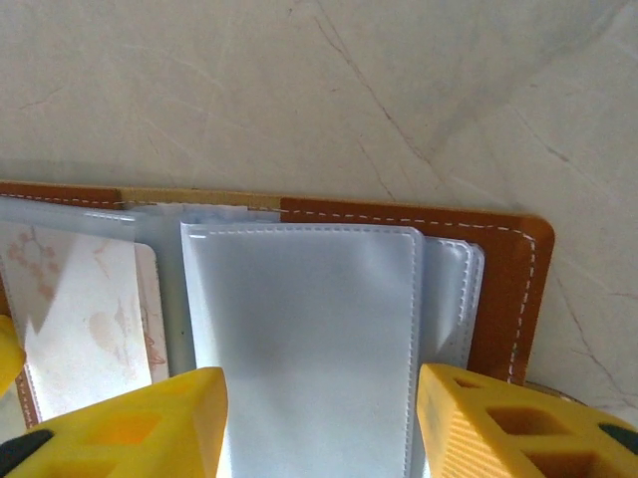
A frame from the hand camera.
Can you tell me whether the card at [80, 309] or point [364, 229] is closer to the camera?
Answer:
Point [364, 229].
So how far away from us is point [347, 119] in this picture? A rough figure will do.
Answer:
About 0.09 m.
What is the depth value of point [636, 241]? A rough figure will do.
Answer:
About 0.08 m.
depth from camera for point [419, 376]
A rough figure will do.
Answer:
About 0.09 m.
